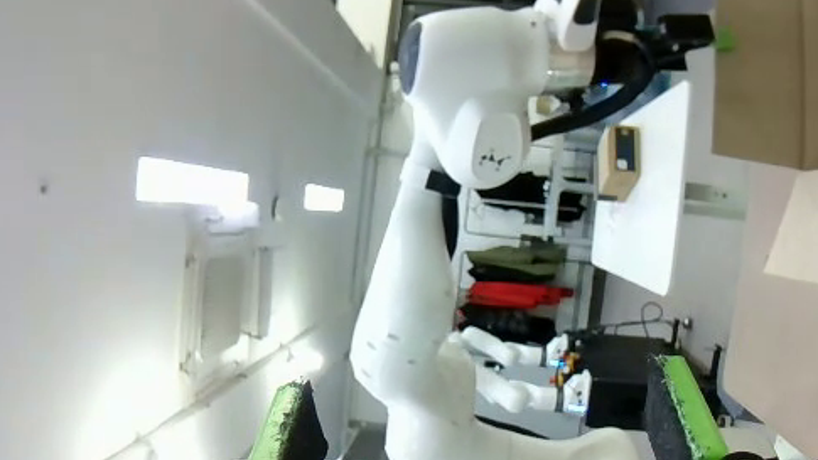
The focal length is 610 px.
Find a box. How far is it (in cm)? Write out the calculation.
Position in the image: (618, 147)
Edge pixels: (618, 125), (618, 199)
Size in pixels = 199 - 125 = 74 px
Real size ≈ 24.9 cm
Distance = focal length * real size / size in pixels = 610 * 24.9 / 74 = 205.3 cm
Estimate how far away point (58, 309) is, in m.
1.68
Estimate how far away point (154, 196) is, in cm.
222.4
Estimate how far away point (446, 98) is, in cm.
54.3
